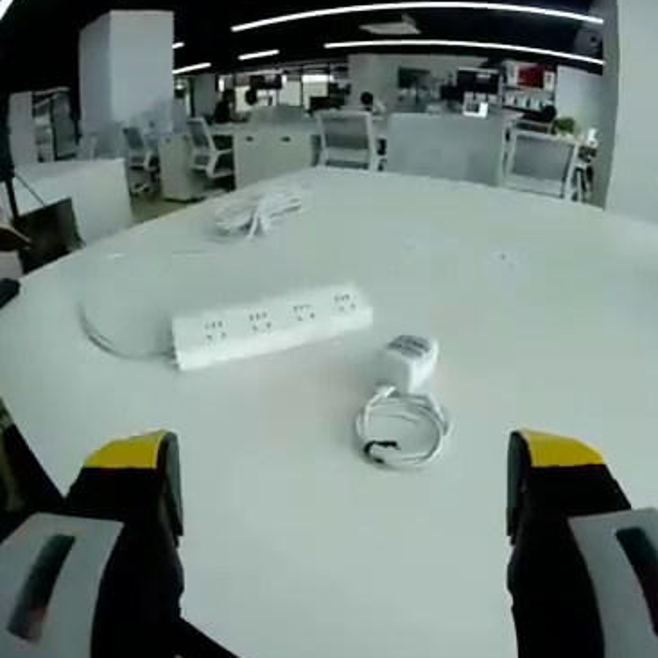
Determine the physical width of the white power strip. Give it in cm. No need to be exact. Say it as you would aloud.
Five centimetres.
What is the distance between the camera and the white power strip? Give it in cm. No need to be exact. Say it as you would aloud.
Thirty-seven centimetres.
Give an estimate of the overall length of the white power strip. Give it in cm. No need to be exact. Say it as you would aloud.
Twenty centimetres.
